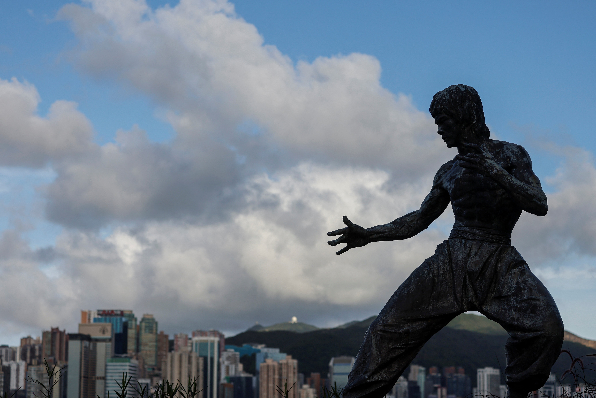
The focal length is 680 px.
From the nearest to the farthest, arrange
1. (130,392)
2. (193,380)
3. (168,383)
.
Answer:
(168,383) → (193,380) → (130,392)

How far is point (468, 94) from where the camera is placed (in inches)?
196

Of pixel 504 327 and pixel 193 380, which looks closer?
pixel 504 327

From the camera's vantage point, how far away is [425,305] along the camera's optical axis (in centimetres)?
484

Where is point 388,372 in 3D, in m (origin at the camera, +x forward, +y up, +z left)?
(4.84, -1.22, -0.64)

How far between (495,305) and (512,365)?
1.41ft

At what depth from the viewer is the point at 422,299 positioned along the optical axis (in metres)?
4.84

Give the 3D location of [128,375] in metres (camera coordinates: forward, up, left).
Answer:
(7.89, -2.03, 1.95)

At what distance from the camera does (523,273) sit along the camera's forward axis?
15.4 feet

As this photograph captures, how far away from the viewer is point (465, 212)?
16.3 ft

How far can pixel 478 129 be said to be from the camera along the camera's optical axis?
197 inches

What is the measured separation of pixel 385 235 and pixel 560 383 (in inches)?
75.1

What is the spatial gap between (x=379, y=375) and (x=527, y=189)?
164 centimetres

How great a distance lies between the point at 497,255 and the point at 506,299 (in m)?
0.32

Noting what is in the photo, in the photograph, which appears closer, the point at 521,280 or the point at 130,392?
the point at 521,280

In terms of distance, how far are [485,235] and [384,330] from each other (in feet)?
3.25

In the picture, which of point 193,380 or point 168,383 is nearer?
point 168,383

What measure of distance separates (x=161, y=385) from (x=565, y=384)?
368 cm

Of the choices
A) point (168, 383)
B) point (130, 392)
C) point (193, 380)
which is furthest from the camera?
point (130, 392)

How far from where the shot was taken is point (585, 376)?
5996 mm

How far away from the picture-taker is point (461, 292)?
15.8 ft

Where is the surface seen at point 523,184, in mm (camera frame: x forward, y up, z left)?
(4578, 99, -1513)

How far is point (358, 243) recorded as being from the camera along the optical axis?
17.8 feet
